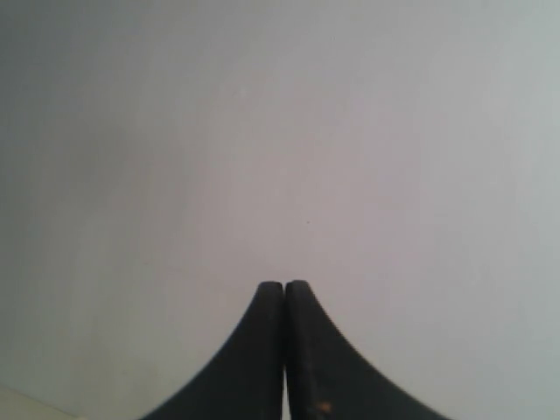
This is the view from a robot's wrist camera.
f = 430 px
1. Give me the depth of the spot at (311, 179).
It's about 815 mm away.
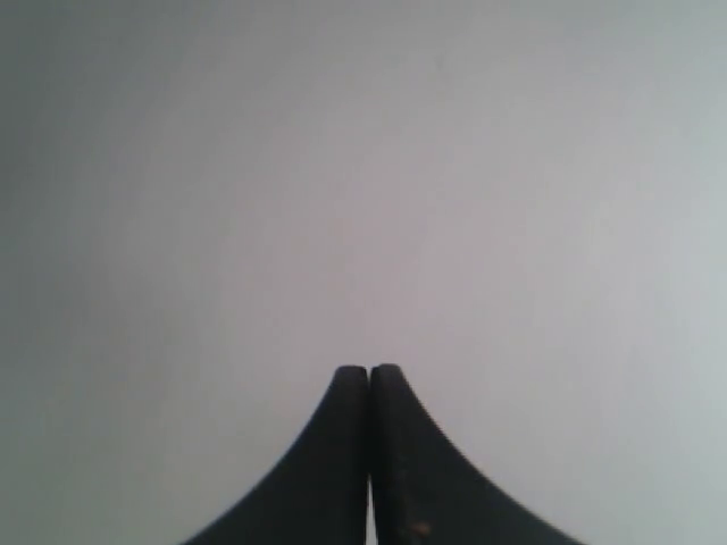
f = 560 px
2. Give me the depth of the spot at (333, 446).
It's about 84 mm away.
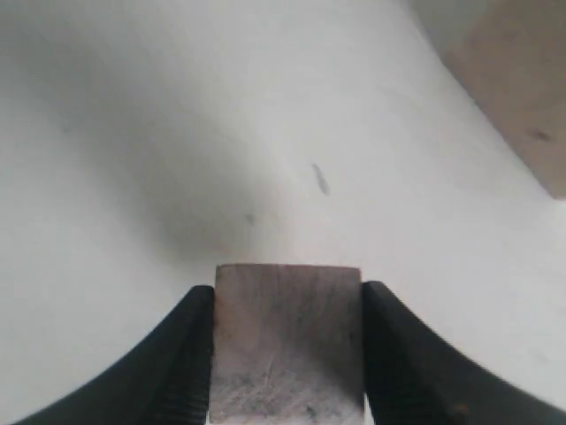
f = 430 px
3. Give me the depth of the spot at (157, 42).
It's about 184 mm away.
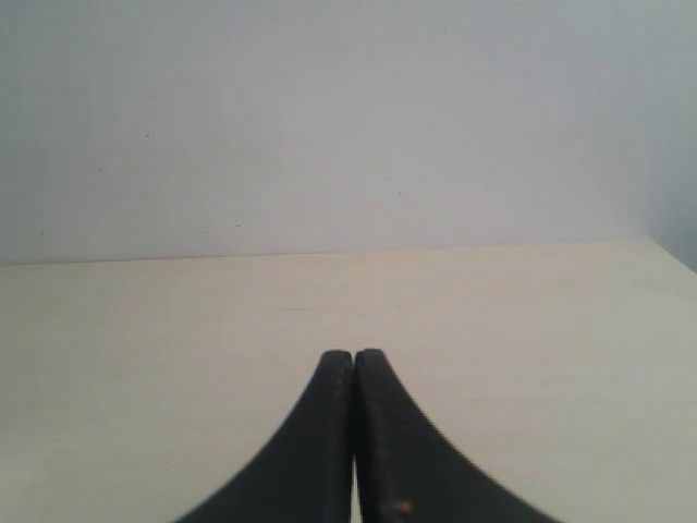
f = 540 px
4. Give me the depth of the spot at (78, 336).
It's about 549 mm away.
